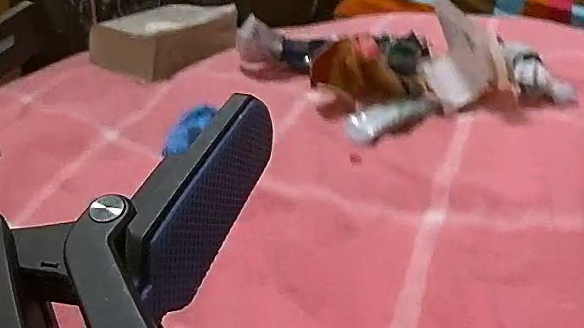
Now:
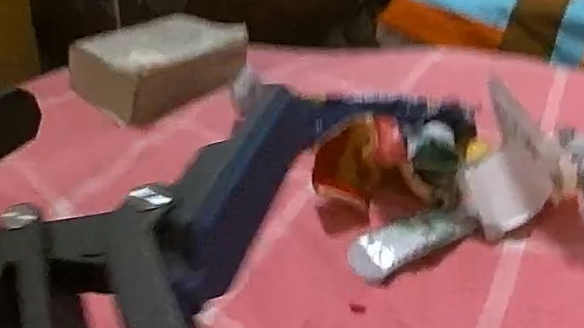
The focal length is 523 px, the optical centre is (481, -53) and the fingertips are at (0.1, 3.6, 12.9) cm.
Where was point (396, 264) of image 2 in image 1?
[380, 130]
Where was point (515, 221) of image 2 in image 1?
[464, 99]
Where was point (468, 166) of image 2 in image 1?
[426, 64]
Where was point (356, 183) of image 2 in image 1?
[344, 85]
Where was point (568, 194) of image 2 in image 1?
[502, 80]
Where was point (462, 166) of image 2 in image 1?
[421, 64]
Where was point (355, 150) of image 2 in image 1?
[341, 61]
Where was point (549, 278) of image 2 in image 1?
[493, 132]
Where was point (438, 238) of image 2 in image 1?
[409, 113]
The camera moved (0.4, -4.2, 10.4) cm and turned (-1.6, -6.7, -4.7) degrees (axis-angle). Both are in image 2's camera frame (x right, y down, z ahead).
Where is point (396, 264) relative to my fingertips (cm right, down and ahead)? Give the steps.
Match in image 1: (380, 130)
Lens distortion: too large to triangulate
Depth by eye ≈ 19.1 cm
Right of the camera ≈ -3.6 cm
Down from the camera ≈ 13.6 cm
From the fingertips = (right, down, depth) - fingertips = (-3.6, 13.6, 19.1) - (0.1, 3.6, 12.9) = (-3.7, 10.0, 6.2) cm
Would the fingertips close on that exact spot? no
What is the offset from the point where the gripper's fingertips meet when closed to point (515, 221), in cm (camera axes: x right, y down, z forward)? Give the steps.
Match in image 1: (464, 99)
Lens distortion: too large to triangulate
Depth by eye ≈ 22.3 cm
Right of the camera ≈ 1.6 cm
Down from the camera ≈ 13.1 cm
From the fingertips = (right, down, depth) - fingertips = (1.6, 13.1, 22.3) - (0.1, 3.6, 12.9) = (1.5, 9.5, 9.4) cm
Would the fingertips close on that exact spot? no
